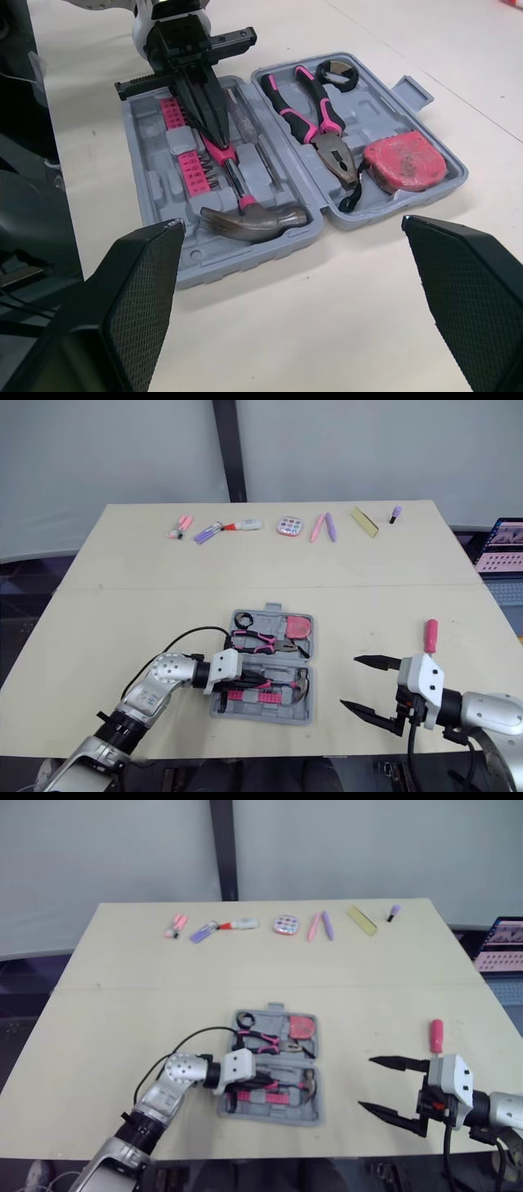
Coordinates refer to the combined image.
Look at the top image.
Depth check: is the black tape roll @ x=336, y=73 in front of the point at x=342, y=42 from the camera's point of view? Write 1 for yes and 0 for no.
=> 1
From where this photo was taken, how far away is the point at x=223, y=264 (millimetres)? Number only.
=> 210
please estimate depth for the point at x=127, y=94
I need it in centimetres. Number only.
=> 26.7
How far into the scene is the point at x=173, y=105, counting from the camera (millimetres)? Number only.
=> 307
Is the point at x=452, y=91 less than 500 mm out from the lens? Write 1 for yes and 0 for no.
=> 1
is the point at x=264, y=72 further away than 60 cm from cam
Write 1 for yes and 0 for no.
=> 0
